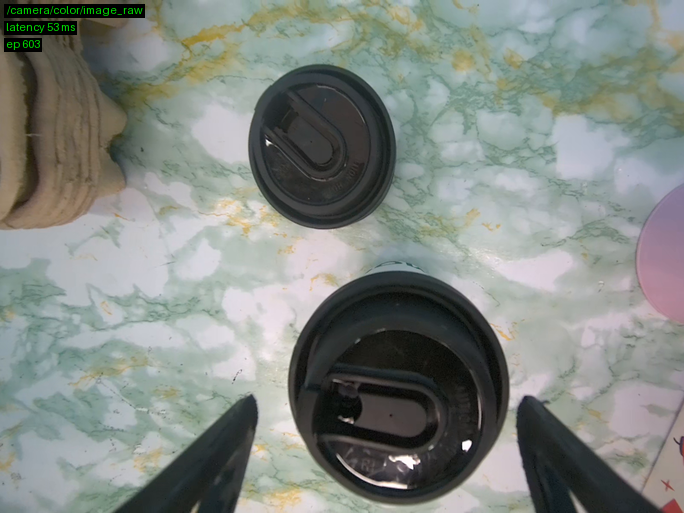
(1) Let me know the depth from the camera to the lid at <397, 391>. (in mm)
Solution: 102
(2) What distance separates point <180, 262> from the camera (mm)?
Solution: 248
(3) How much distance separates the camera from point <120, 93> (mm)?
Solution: 235
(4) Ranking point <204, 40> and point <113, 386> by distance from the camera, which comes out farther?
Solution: point <113, 386>
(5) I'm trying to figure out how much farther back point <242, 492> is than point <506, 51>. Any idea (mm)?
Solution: 91
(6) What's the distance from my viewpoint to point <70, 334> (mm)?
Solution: 276
